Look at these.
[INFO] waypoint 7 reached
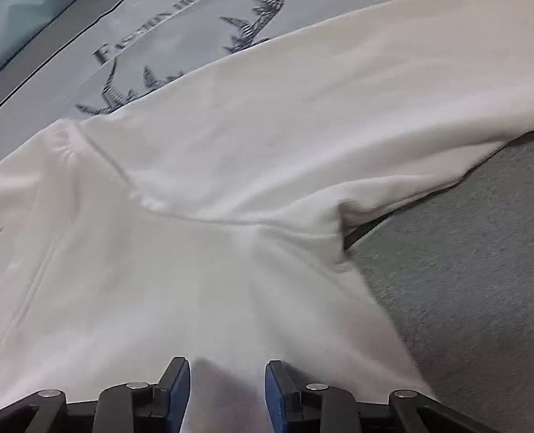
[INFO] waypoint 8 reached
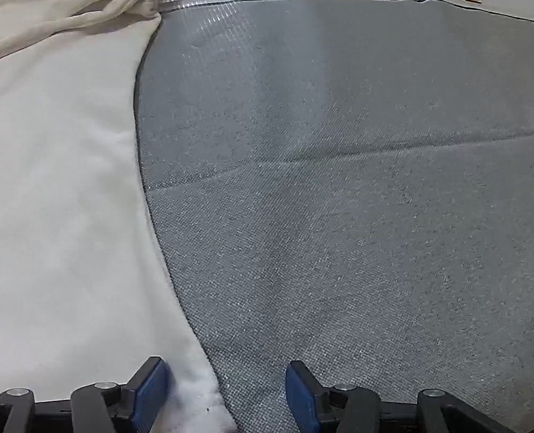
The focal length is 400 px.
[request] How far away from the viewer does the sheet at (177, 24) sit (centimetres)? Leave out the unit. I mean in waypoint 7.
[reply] 29.9
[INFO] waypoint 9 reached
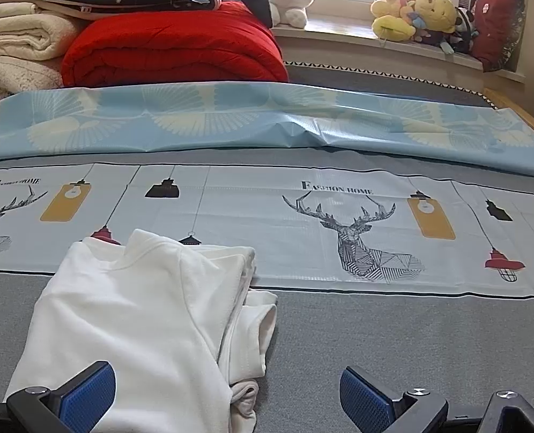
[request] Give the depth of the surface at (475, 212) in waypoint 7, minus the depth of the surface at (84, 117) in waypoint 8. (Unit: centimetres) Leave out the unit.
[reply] -5.7
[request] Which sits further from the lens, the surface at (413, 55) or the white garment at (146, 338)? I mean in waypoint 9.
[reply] surface at (413, 55)
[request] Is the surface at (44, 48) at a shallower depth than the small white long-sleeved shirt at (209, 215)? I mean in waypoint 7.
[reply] No.
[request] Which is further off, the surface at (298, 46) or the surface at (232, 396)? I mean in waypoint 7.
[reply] surface at (298, 46)
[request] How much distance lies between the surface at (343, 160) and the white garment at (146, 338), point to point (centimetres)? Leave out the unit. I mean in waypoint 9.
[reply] 55.3
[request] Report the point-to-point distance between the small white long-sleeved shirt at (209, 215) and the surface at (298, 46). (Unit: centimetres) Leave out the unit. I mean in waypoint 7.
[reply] 13.2
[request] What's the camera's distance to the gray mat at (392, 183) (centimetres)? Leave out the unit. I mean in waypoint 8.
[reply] 21.8
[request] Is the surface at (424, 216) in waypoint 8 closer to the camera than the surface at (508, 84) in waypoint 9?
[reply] Yes.
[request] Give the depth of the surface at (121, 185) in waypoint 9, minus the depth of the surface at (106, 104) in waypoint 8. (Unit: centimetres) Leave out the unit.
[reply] 43.2
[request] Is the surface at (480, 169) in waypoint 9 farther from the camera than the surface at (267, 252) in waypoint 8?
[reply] Yes.
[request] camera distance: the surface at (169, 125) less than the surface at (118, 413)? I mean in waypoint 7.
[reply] No.
